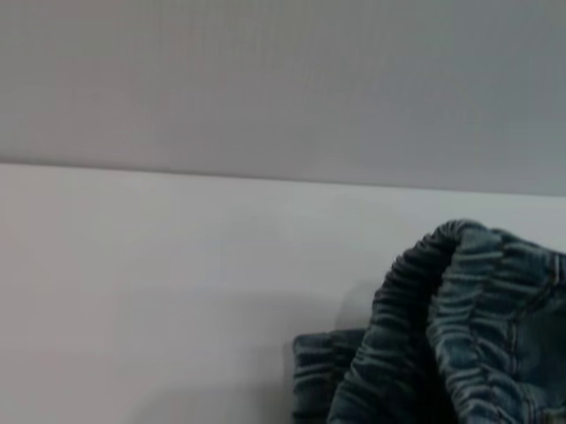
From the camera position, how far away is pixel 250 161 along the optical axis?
0.337 meters

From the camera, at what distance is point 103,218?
29.6cm

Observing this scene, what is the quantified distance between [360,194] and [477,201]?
3.05 inches

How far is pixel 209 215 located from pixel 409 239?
11.8 centimetres

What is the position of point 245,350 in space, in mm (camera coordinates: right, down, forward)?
(-15, 64, 252)

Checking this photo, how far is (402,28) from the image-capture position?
0.919 ft

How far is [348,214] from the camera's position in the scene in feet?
1.066

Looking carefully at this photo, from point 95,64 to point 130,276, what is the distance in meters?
0.113

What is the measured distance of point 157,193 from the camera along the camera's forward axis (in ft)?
1.032

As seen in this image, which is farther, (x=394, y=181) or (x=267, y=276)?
(x=394, y=181)

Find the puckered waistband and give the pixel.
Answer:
[459, 327]

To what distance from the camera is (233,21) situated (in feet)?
0.894

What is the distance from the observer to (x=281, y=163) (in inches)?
13.41

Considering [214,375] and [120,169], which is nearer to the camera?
[214,375]

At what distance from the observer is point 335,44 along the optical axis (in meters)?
0.284

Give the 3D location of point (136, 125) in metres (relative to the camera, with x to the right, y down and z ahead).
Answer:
(-0.082, -0.051, 0.314)

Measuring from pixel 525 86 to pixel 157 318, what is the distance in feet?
0.787
